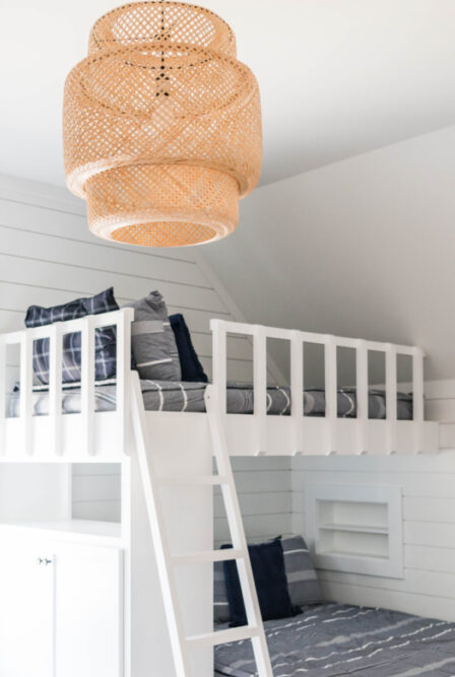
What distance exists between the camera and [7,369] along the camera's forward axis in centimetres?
365

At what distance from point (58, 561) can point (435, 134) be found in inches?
83.2

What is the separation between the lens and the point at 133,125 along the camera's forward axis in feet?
6.30

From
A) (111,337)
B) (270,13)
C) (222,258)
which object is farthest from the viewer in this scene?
(222,258)

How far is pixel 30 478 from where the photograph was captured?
3624mm

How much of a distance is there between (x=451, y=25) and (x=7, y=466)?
235 centimetres

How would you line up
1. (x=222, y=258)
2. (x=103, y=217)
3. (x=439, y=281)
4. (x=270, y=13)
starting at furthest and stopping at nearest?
(x=222, y=258)
(x=439, y=281)
(x=270, y=13)
(x=103, y=217)

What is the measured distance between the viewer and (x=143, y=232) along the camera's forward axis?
7.41 ft

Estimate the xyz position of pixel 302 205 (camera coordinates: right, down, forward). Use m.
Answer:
(0.33, -0.59, 3.86)

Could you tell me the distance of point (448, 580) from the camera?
12.9 feet

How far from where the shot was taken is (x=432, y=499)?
13.2 ft

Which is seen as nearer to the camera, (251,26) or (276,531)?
(251,26)

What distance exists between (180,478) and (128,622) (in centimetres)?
50

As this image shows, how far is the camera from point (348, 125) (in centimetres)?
320

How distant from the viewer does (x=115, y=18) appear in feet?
6.43

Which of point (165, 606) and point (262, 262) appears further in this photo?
point (262, 262)

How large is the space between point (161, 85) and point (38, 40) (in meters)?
0.83

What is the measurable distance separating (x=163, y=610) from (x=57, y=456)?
26.4 inches

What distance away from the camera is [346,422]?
3543 millimetres

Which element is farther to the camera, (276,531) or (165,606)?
(276,531)

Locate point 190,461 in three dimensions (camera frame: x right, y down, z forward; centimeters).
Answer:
(-13, 43, 297)

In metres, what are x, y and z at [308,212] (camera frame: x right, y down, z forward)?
(0.36, -0.56, 3.86)

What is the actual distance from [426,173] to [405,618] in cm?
200
